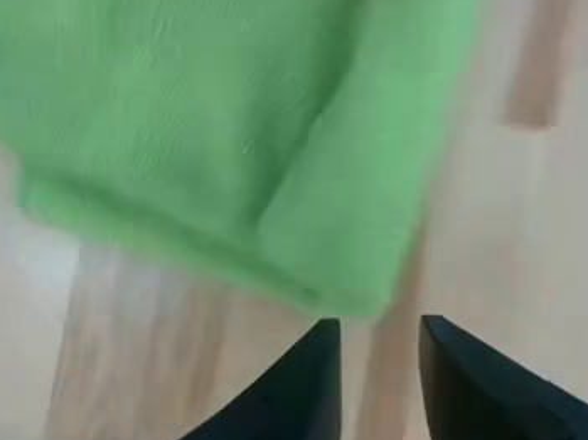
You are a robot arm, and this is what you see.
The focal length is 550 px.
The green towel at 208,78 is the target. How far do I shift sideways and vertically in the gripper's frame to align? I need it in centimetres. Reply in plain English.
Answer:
To center the green towel at 208,78 on the tool axis, the gripper moves 4.6 cm to the left and 4.7 cm up.
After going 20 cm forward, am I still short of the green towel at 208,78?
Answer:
no
